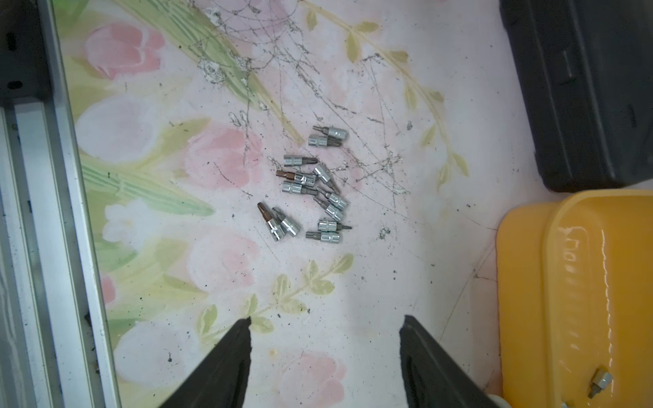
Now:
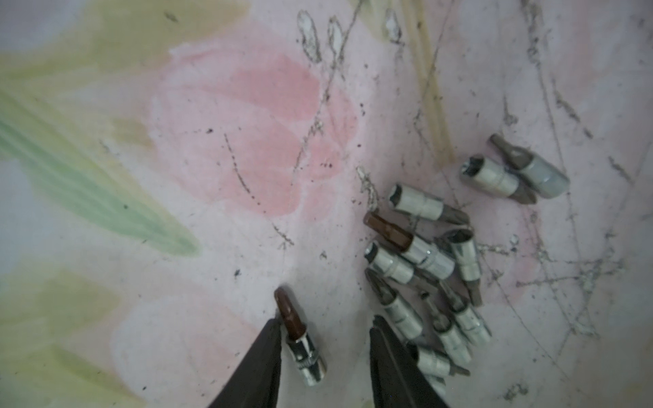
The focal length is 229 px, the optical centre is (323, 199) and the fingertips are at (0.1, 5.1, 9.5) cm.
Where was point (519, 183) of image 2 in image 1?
[328, 139]
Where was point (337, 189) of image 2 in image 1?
[262, 167]
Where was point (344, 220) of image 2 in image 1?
[270, 178]
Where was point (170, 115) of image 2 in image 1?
[192, 162]
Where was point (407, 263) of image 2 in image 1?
[297, 184]
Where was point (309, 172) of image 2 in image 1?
[249, 165]
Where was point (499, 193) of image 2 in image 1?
[324, 146]
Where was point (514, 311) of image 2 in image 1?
[361, 193]
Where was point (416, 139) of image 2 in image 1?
[286, 138]
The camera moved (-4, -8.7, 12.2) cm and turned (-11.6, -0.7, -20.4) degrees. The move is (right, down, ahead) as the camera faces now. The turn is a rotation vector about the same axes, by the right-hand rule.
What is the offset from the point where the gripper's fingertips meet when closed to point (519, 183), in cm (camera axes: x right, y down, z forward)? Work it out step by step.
Match in image 1: (328, 139)
Lens distortion: small
With the camera's turn undone = (328, 139) rotated by (11.6, 0.7, 20.4) degrees = (362, 94)
Parallax in x = 362 − 519 = -157 px
Pixels from centre = 362 − 323 = 39 px
Depth = (focal length × move right − pixels from centre × move ahead) / parallax = (229 × (-4) − 39 × 12.2) / (-157) = (-916 − 475.8) / (-157) = -1391.8 / (-157) = 8.9 cm
Right of the camera = (x − centre x) × depth / focal length = (519 − 323) × 8.9 / 229 = 7.6 cm
Down from the camera = (y − centre y) × depth / focal length = (183 − 199) × 8.9 / 229 = -0.6 cm
Offset = (right, down, depth) − fingertips = (7.6, -0.6, 8.9) − (0.1, 5.1, 9.5) = (7.5, -5.7, -0.6) cm
Between the fingers? no
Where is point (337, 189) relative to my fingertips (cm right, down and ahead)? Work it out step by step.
Match in image 1: (262, 167)
Lens distortion: small
With the camera's turn undone = (262, 167) rotated by (11.6, 0.7, 20.4) degrees = (286, 98)
Parallax in y = 98 − 189 = -91 px
Pixels from centre = 98 − 199 = -101 px
Depth = (focal length × move down − pixels from centre × move ahead) / parallax = (229 × (-8.7) − (-101) × 12.2) / (-91) = (-1992.3 − (-1232.2)) / (-91) = -760.1 / (-91) = 8.4 cm
Right of the camera = (x − centre x) × depth / focal length = (337 − 323) × 8.4 / 229 = 0.5 cm
Down from the camera = (y − centre y) × depth / focal length = (189 − 199) × 8.4 / 229 = -0.4 cm
Offset = (right, down, depth) − fingertips = (0.5, -0.4, 8.4) − (0.1, 5.1, 9.5) = (0.4, -5.5, -1.1) cm
Between the fingers? no
